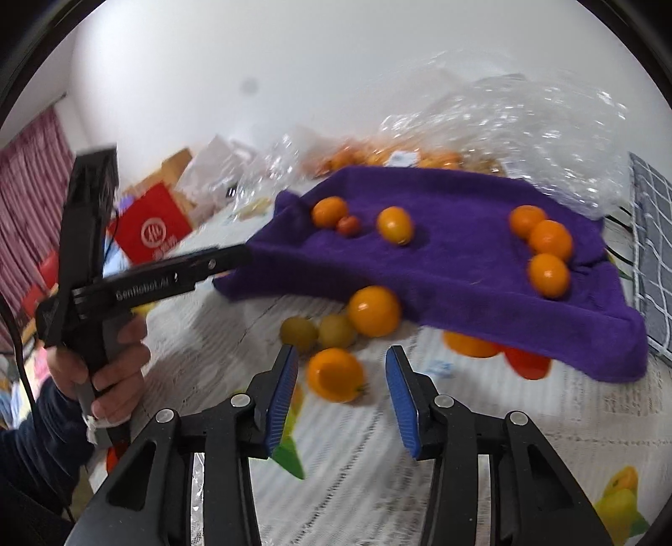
I'd like to know the width of the oval orange fruit near <374, 308>. A rough figure will do.

Maybe 4 centimeters.

Distance between the oval orange fruit near <374, 308> and the red paper bag near <152, 224> please
A rough figure will do.

Roughly 79 centimeters in a straight line.

Estimate the camera's range to the oval orange fruit near <374, 308>. A rough figure will do.

Its depth is about 16 centimeters.

